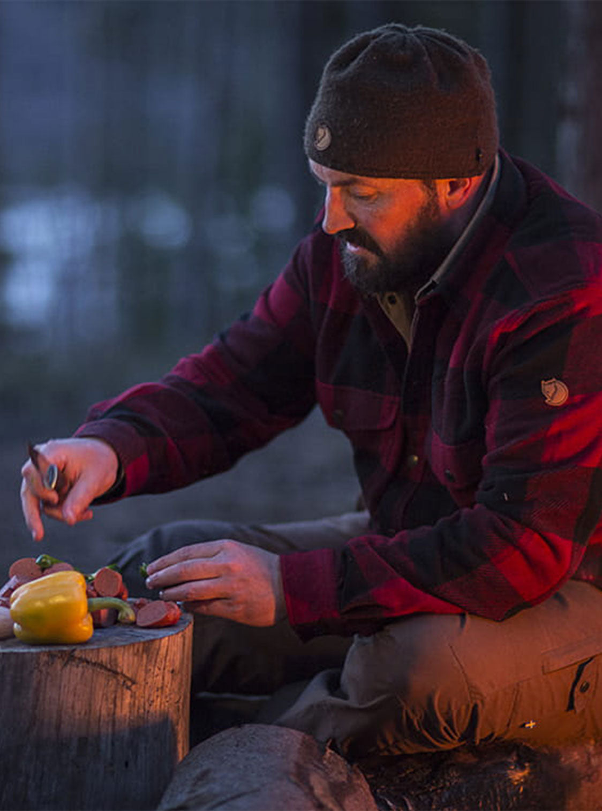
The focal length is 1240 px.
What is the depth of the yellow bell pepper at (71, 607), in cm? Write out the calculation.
Endpoints: (13, 630), (131, 606)
True size ~ 23.4 cm
Size in pixels = sqrt((131 - 13)**2 + (630 - 606)**2) = 120 px
Depth = focal length * true size / size in pixels = 1240 * 23.4 / 120 = 241.8 cm
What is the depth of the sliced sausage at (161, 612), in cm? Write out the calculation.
Endpoints: (136, 614), (181, 614)
True size ~ 9.3 cm
Size in pixels = 181 - 136 = 45 px
Depth = focal length * true size / size in pixels = 1240 * 9.3 / 45 = 256.3 cm
